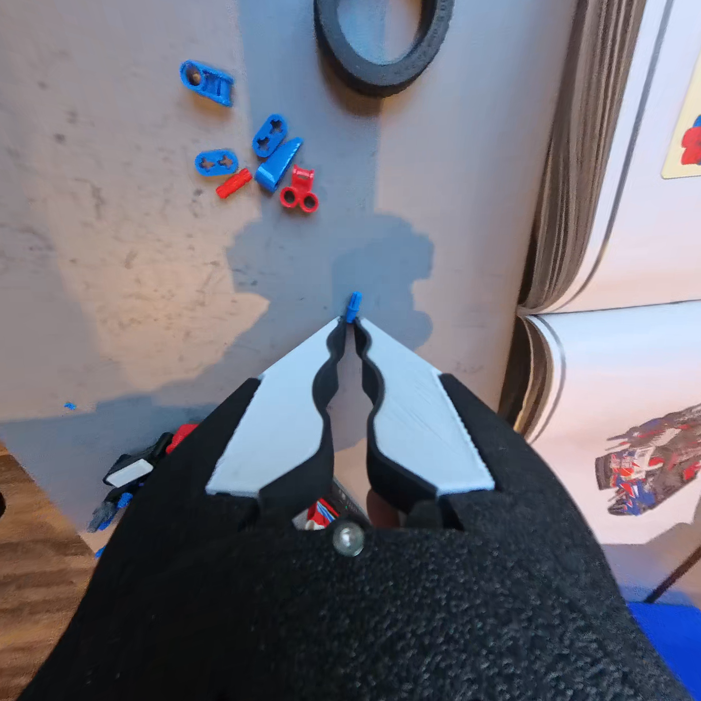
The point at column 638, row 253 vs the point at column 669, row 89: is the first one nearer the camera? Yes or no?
No.

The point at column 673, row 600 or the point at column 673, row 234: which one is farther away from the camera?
point at column 673, row 600

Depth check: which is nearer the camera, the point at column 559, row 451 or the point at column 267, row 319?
point at column 267, row 319

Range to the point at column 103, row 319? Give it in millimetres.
143

